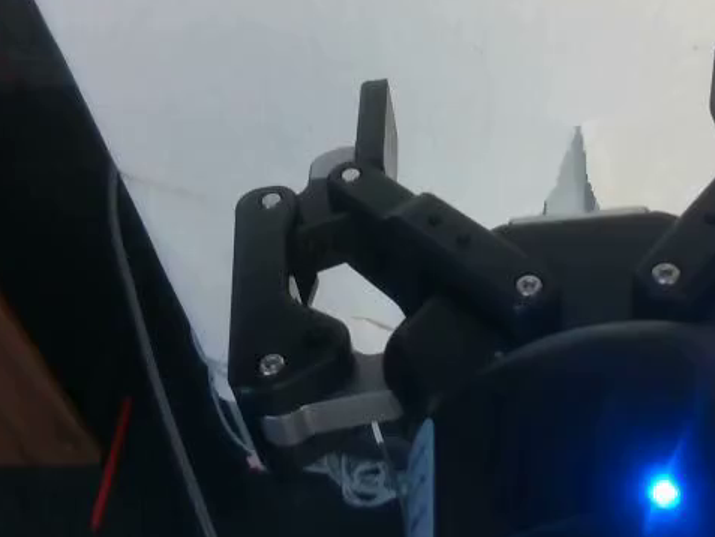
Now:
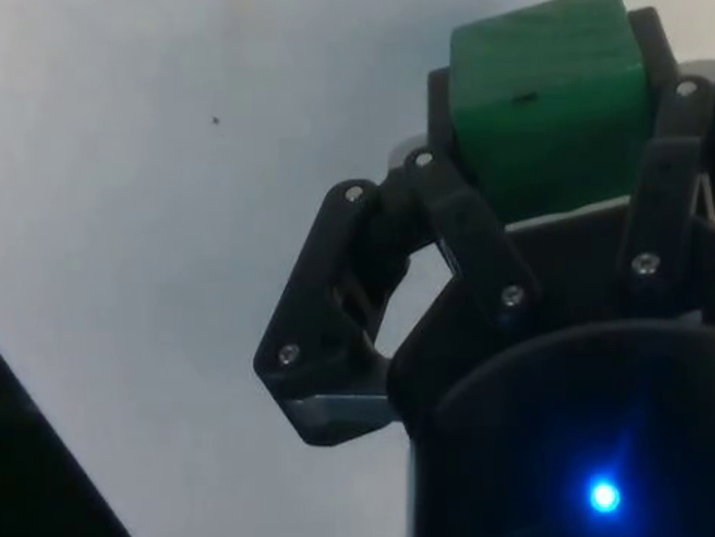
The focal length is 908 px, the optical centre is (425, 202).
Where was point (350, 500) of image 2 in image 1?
out of view
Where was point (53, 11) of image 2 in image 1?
out of view
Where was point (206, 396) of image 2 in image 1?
out of view
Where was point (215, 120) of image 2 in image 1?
out of view
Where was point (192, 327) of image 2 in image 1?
out of view
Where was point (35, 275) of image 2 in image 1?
out of view
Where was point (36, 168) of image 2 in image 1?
out of view
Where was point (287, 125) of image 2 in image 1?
out of view
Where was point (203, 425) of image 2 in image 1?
out of view
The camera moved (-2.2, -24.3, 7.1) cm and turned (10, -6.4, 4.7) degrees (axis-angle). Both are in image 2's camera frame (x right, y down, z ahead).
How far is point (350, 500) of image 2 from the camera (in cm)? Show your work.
Same point in image 1: out of view, so can't triangulate
Depth by eye ≈ 54.0 cm
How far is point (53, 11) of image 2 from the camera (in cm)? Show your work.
Same point in image 1: out of view, so can't triangulate
Depth by eye ≈ 36.3 cm
